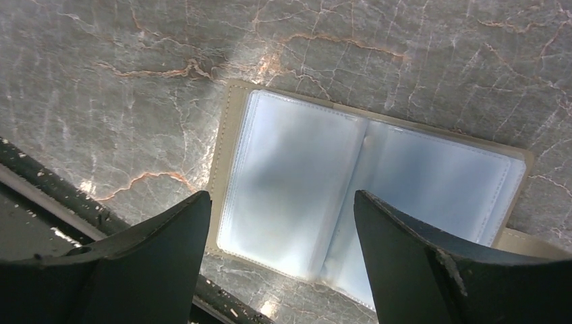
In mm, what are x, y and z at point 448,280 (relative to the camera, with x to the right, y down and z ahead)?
(36, 26, 64)

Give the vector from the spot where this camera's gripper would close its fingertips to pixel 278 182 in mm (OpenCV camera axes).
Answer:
(-2, -6, 12)

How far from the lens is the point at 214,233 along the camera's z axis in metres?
0.18

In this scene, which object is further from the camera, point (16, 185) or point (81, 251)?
point (16, 185)

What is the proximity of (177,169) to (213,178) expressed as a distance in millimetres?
24

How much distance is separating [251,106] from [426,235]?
0.11 m

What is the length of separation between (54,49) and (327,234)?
0.20 metres

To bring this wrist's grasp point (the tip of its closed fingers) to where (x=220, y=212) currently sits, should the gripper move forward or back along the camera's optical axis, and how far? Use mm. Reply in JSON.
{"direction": "forward", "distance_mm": 21}

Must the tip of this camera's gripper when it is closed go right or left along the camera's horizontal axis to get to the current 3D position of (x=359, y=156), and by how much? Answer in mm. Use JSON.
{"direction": "right", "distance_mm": 41}

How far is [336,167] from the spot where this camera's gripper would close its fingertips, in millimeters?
34

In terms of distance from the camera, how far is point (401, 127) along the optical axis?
0.15 meters

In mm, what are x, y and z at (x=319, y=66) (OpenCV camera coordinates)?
(18, -51, 153)

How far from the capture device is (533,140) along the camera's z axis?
14.4 cm

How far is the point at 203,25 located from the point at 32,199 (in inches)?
6.81

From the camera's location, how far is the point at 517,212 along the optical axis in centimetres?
15.1

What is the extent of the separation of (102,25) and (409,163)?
0.19m

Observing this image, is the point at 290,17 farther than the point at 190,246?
Yes

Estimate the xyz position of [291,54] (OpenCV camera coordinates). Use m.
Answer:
(0.004, -0.058, 0.154)

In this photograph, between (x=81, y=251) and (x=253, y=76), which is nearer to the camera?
(x=81, y=251)

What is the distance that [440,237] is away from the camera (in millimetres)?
85

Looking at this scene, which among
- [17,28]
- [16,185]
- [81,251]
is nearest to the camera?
[81,251]

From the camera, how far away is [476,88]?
0.14m

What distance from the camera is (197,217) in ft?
0.41

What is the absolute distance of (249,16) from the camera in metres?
0.15

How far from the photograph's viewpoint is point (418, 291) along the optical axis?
0.08 meters

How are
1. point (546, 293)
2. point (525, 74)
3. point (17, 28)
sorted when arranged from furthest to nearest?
1. point (17, 28)
2. point (525, 74)
3. point (546, 293)

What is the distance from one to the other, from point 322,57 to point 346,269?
0.385 feet
